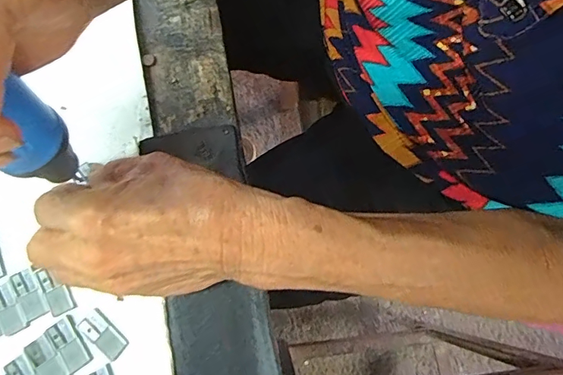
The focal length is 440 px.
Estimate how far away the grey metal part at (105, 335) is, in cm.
23.5
